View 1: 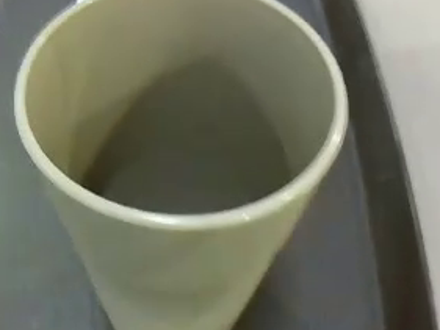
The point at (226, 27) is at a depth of 18.2 cm.
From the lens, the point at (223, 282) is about 16.2 cm away.
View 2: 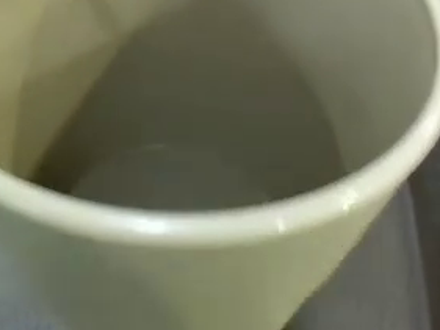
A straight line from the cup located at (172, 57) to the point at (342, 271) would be 13.1 cm long.
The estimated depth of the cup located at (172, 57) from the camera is 14.3 cm.
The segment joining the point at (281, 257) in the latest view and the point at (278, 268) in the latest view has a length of 0.4 cm.
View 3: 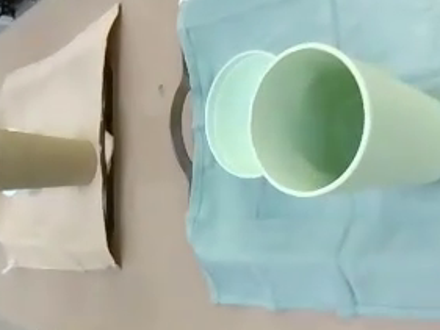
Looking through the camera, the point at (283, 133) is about 36.9 cm away.
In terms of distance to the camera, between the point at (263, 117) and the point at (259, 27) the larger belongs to the point at (259, 27).
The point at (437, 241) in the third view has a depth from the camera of 41.0 cm.
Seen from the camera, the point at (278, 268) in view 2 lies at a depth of 7.2 cm.
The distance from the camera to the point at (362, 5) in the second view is 10.6 cm.
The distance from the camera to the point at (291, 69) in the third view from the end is 17.5 cm.
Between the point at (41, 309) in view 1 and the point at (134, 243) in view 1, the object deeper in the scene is the point at (41, 309) in view 1.
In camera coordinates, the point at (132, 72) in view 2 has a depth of 14.4 cm.
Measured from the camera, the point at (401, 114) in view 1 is 36.2 cm away.
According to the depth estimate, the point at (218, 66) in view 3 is 59.6 cm from the camera.
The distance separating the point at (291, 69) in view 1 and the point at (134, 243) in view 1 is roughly 7.7 cm.
